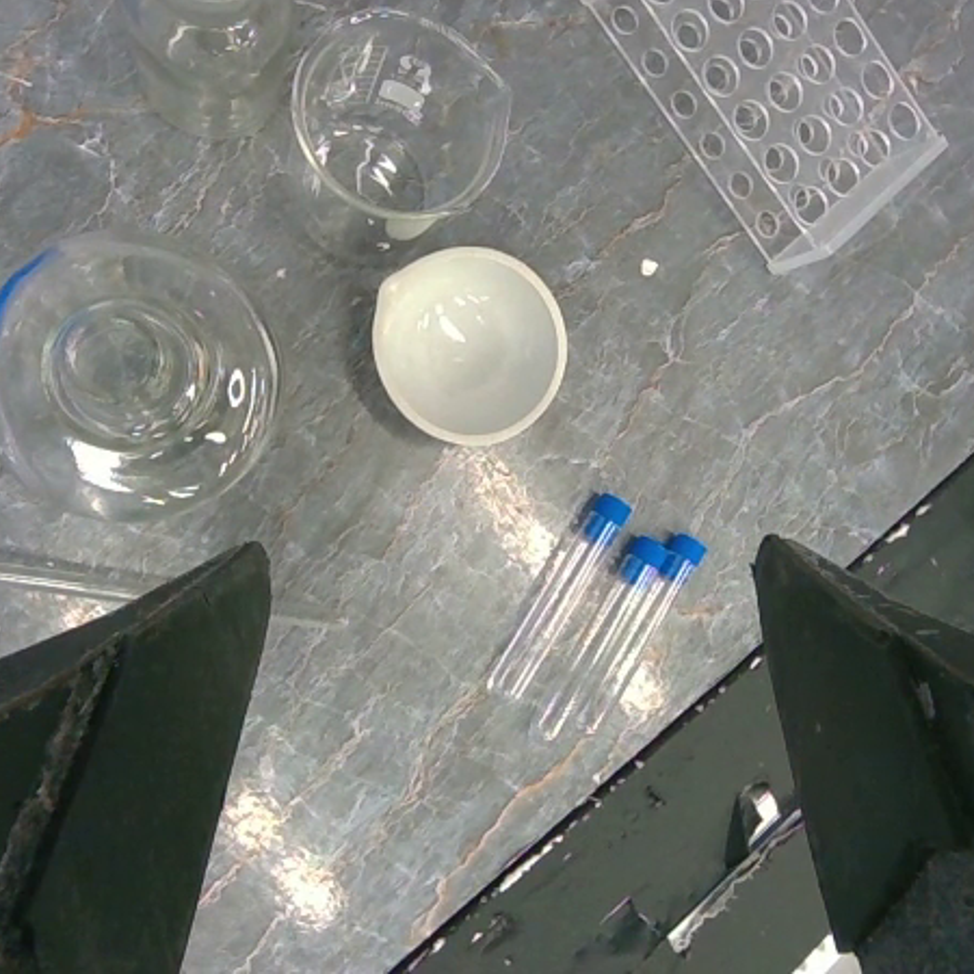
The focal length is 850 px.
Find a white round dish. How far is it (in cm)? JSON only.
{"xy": [468, 323], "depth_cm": 28.6}
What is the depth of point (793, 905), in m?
0.34
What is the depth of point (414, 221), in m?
0.23
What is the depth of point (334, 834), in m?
0.29
